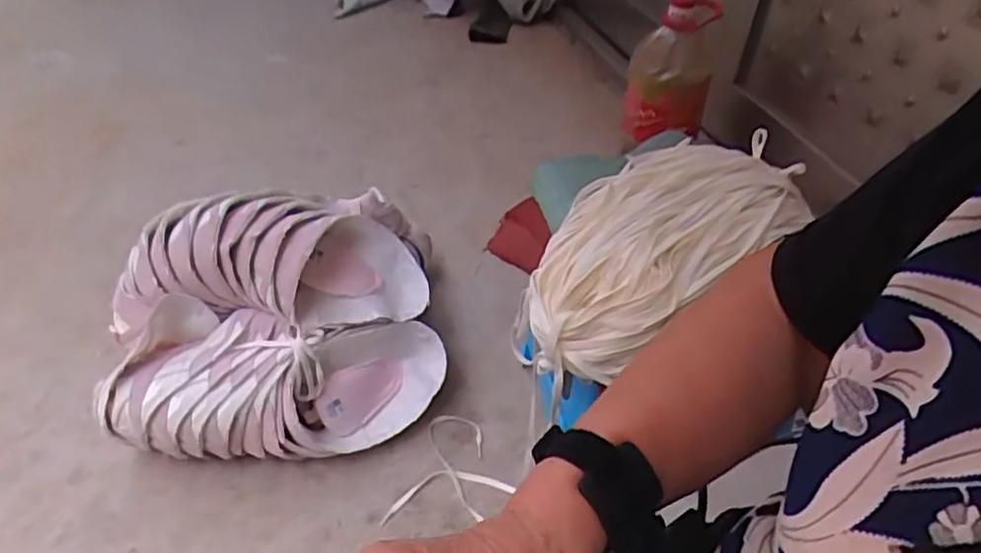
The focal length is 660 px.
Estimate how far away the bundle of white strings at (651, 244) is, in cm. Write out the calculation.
Opposite edges: (538, 372), (798, 164)
Real size ≈ 36.9 cm
Size in the image = √((798 - 538)² + (372 - 164)²) = 333 px
Depth = focal length · real size / size in the image = 660 · 36.9 / 333 = 73.1 cm
